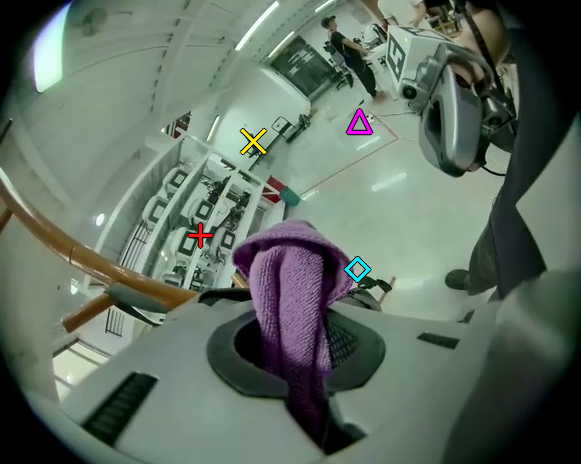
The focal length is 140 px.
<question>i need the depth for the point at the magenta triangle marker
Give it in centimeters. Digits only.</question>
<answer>178</answer>
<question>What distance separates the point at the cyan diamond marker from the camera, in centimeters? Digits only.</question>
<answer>102</answer>
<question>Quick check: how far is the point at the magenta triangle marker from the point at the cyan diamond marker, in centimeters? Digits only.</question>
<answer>234</answer>
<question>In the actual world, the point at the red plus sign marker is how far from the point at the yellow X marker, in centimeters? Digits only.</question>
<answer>455</answer>
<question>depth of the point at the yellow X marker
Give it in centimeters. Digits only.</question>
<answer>438</answer>
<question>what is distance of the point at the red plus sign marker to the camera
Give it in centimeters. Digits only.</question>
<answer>125</answer>
